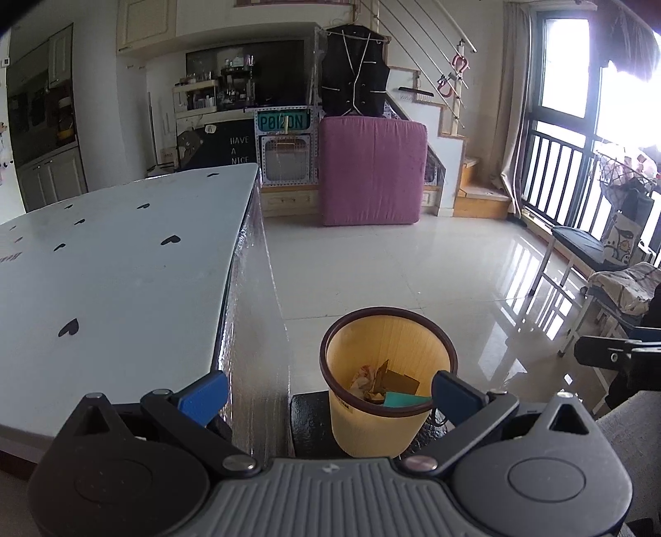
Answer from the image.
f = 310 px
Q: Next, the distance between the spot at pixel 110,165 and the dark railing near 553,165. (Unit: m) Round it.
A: 3.6 m.
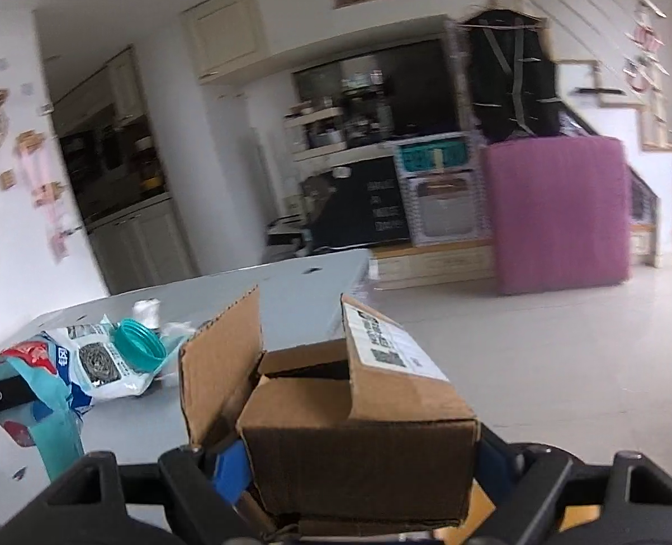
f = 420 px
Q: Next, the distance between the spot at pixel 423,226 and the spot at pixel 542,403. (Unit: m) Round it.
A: 1.2 m.
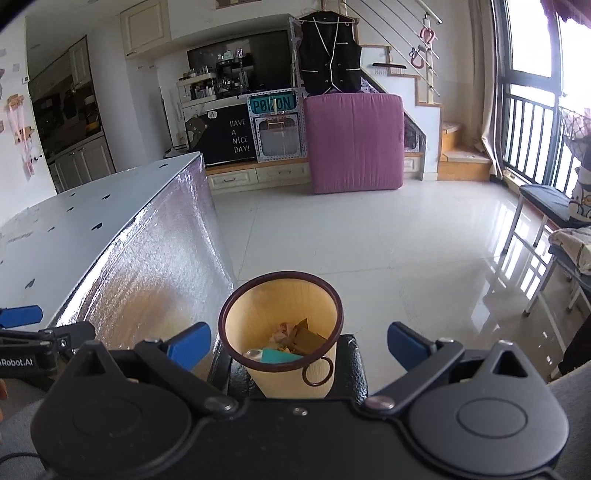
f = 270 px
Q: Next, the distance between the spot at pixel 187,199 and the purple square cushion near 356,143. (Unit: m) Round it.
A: 1.6 m.
